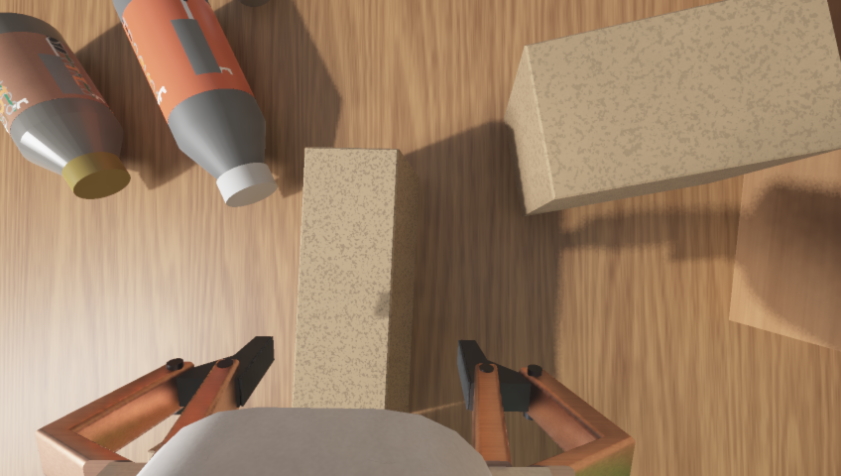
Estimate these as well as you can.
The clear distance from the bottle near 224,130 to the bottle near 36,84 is 3.7 centimeters.
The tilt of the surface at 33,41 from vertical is 33°.
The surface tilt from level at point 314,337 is 0°.
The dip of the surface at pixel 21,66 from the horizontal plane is 30°.
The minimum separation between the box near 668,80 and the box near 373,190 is 5.7 centimeters.
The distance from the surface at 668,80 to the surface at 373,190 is 12.2 centimeters.
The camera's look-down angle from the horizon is 83°.
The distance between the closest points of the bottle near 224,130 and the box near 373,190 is 3.9 centimeters.
